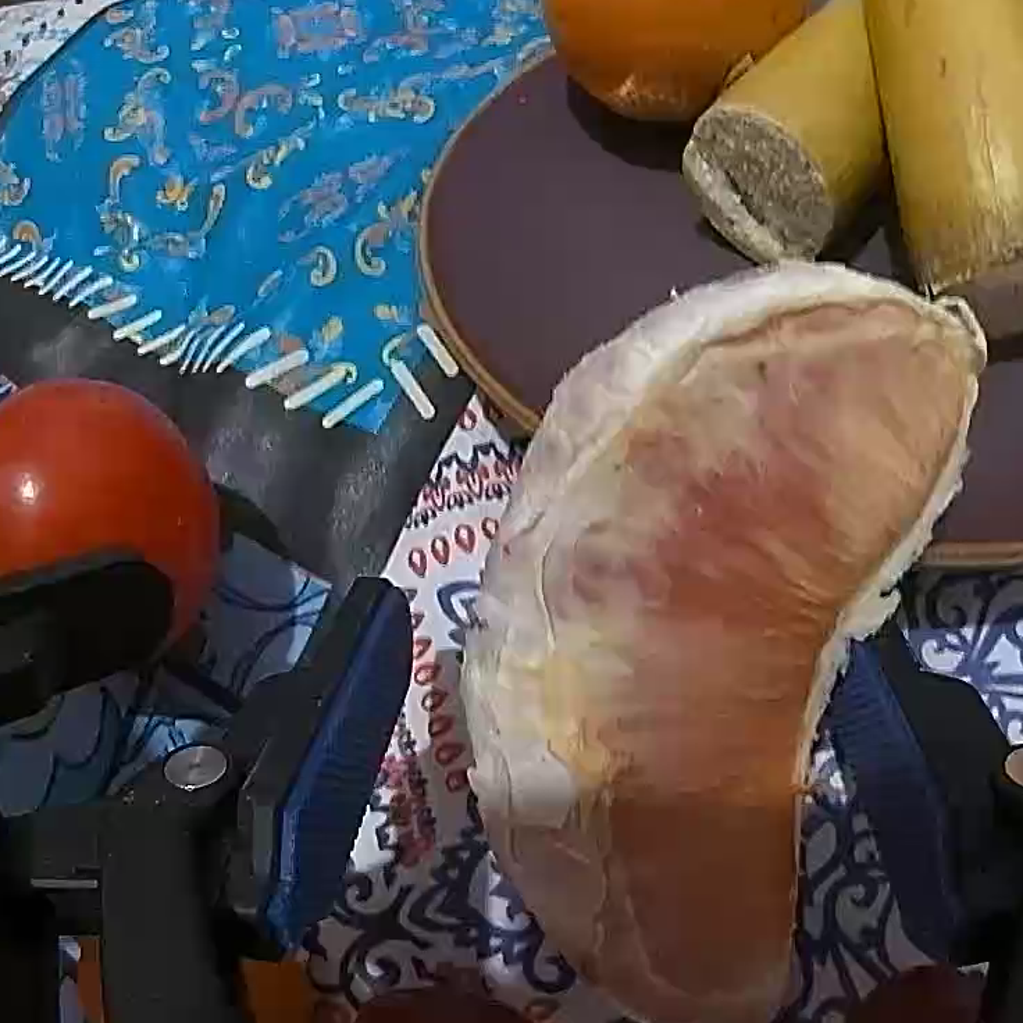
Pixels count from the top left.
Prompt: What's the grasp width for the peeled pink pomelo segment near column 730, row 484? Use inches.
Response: Approximately 1.8 in.

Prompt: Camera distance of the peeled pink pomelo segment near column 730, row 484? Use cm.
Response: Estimated at 9.4 cm.

